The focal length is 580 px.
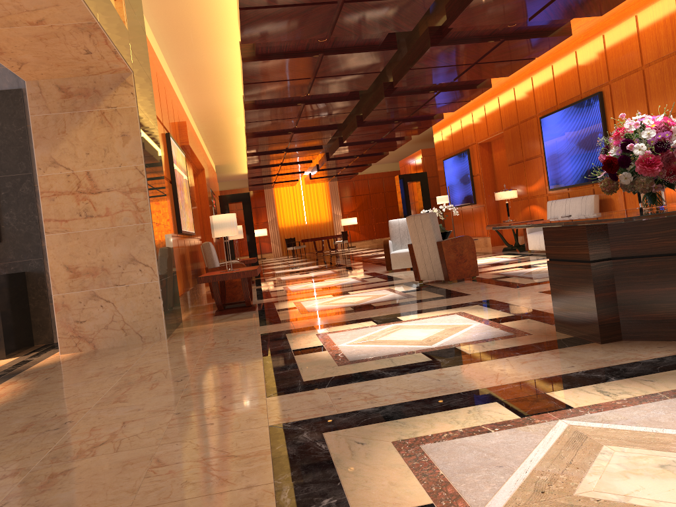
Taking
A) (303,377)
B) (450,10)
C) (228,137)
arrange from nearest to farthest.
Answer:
(303,377) → (450,10) → (228,137)

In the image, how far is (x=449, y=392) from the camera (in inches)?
114

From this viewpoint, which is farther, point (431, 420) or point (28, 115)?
point (28, 115)

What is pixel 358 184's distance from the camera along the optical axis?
102ft

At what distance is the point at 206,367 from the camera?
4.27 meters

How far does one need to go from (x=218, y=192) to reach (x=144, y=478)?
20.7m

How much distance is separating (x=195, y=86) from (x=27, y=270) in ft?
20.4

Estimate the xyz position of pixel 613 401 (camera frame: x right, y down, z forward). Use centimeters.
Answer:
(116, 72, 247)

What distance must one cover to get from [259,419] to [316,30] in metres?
5.29

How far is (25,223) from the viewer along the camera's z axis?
22.2 feet

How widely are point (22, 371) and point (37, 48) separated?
110 inches

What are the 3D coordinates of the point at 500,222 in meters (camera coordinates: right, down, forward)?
(4.11, -0.20, 14.82)

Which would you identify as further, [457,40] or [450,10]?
[457,40]

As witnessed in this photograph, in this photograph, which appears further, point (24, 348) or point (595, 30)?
point (595, 30)

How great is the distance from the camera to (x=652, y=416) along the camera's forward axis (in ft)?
7.37

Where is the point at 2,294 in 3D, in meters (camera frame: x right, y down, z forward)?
(-3.48, 0.67, 6.06)

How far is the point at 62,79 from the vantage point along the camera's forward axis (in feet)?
19.2

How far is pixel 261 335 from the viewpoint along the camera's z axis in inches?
212

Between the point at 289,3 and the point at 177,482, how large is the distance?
511 cm

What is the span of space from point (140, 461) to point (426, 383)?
1.45 metres

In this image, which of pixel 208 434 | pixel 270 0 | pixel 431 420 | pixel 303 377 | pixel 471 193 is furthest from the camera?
pixel 471 193

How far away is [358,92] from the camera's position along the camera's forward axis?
11027 mm

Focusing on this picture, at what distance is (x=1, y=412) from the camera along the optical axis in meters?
3.66
